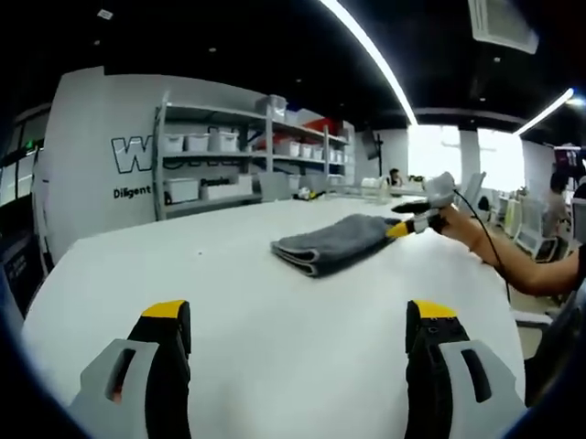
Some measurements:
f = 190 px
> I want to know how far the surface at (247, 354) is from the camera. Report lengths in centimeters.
15.2 cm
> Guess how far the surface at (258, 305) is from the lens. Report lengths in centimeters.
23.7 cm
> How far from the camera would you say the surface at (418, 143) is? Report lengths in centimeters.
477.5 cm
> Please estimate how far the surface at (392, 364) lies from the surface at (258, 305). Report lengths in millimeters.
179 mm
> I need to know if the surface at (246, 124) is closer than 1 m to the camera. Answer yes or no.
no
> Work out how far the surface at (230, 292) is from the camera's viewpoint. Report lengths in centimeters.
26.5 cm
